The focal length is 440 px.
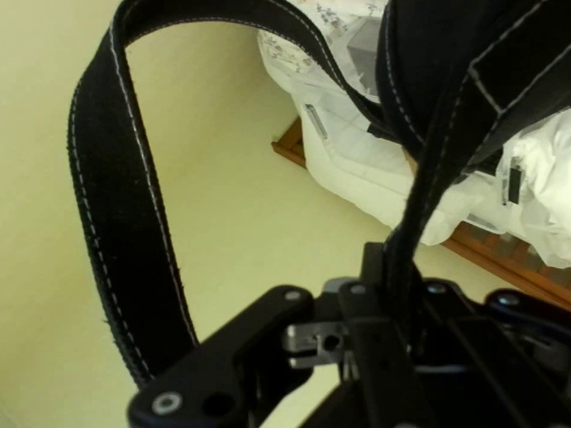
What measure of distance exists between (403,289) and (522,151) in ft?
2.770

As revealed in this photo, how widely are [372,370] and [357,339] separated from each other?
0.011 m

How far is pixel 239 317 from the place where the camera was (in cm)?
11.1

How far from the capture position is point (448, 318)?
105 millimetres

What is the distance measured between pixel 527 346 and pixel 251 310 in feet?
0.242

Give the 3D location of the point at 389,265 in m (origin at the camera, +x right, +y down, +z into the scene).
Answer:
(0.033, 0.016, 0.135)

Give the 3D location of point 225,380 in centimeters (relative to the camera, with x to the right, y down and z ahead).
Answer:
(-1.2, 3.5, 9.1)

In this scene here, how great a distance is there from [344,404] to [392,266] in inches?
2.10

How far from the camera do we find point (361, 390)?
0.085 meters

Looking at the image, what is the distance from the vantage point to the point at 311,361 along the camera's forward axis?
0.123 m

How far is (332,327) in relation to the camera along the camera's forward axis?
0.119 m

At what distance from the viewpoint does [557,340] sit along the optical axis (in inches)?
4.05

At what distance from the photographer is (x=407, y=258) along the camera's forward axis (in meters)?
0.128

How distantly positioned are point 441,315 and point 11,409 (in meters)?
1.993

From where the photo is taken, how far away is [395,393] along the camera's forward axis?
0.077 meters

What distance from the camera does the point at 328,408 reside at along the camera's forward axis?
85 millimetres

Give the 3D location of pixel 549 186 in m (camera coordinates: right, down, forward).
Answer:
(0.524, -0.054, 0.843)
